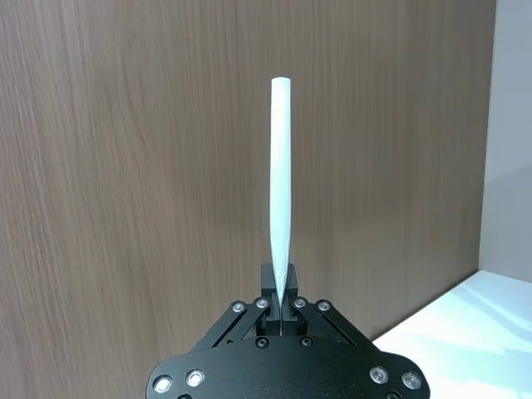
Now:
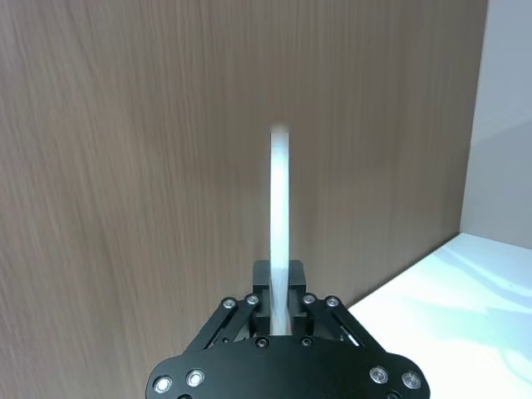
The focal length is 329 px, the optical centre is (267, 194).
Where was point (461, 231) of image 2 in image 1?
[480, 268]
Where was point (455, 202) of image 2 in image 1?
[472, 239]
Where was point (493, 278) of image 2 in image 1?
[513, 318]
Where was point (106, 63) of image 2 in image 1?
[155, 137]
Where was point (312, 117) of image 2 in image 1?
[327, 168]
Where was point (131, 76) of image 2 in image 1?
[174, 145]
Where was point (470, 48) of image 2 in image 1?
[478, 94]
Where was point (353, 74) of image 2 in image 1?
[365, 127]
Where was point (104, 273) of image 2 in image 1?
[146, 312]
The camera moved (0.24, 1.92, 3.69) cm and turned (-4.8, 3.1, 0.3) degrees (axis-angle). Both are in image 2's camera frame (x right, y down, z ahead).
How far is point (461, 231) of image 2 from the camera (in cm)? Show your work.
In image 1: (480, 268)
Lens distortion: small
Without the rotation = (480, 268) rotated by (4.8, -3.1, -0.3) degrees = (453, 237)
Parallax in x = 453 - 461 = -8 px, too small to triangulate
Depth by eye ≈ 72.6 cm
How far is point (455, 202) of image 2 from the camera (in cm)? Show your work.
In image 1: (472, 239)
Lens distortion: small
Without the rotation = (472, 239) rotated by (4.8, -3.1, -0.3) degrees = (447, 209)
Parallax in x = 447 - 455 = -8 px, too small to triangulate
Depth by eye ≈ 69.3 cm
